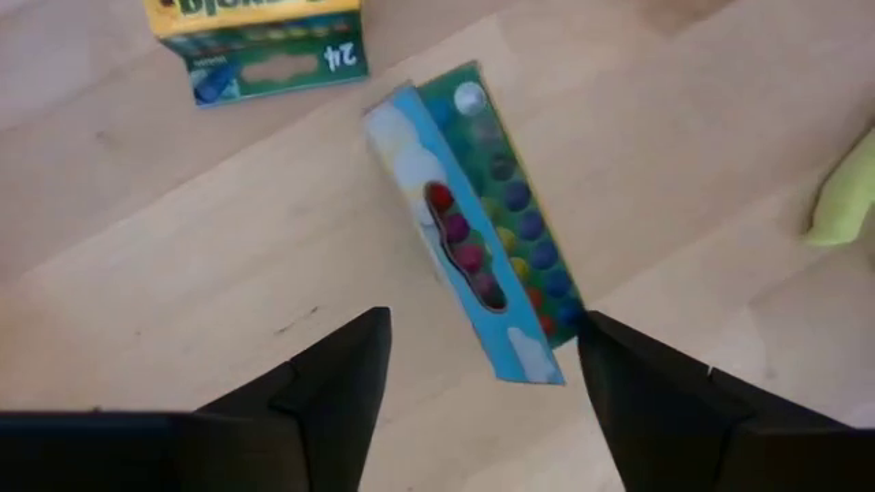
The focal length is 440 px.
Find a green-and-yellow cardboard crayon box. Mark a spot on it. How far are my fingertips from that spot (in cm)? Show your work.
Where the fingertips would meet: pixel (482, 328), depth ≈ 11.0 cm
Green-and-yellow cardboard crayon box: pixel (260, 47), depth ≈ 17.4 cm
Forward = object depth - fingertip depth = 17.4 - 11.0 = 6.4 cm
Right of the fingertips ≈ -8.2 cm
Down from the fingertips ≈ -10.0 cm
Distance = sqrt(forward^2 + right^2 + down^2) = sqrt(6.4^2 + (-8.2)^2 + (-10.0)^2) = 14.4 cm
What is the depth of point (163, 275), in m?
0.187
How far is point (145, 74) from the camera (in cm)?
17.5
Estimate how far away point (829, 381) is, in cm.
24.7
